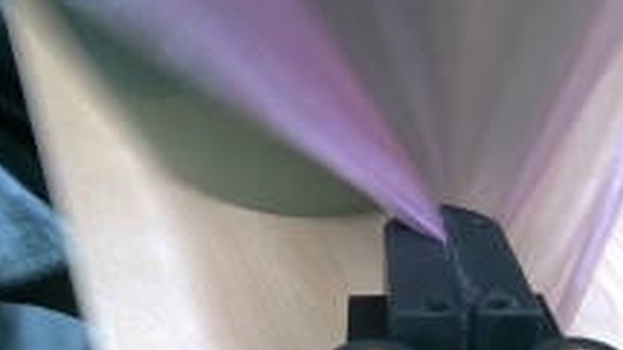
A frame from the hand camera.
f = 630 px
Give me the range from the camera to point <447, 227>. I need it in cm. 10.6cm, roughly.
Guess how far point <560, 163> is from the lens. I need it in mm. Roughly 177mm.
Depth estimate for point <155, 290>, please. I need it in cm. 16.9cm from the camera.
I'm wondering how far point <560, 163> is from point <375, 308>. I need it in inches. It's about 4.3in.
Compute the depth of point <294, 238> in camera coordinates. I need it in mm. 173mm or so.
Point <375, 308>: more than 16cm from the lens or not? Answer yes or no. no
